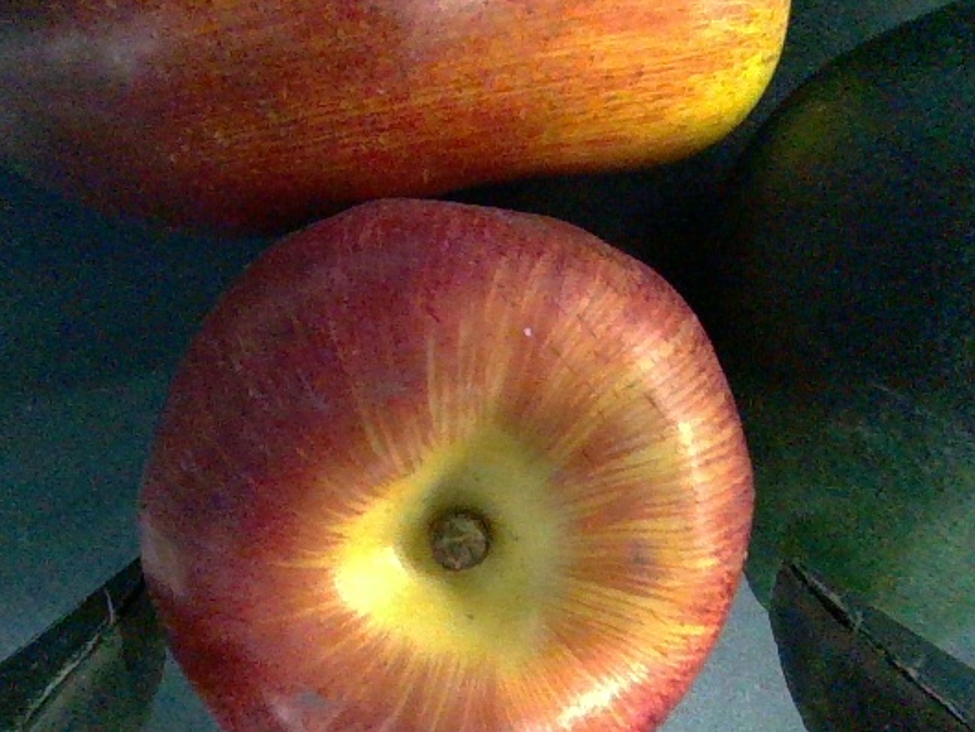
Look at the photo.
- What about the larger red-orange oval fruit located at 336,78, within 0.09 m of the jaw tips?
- Yes.
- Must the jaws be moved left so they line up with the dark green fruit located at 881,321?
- No.
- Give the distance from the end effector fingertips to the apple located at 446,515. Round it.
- Estimated at 3 cm.
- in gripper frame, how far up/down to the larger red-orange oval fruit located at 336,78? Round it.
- Move the gripper 6 cm up.
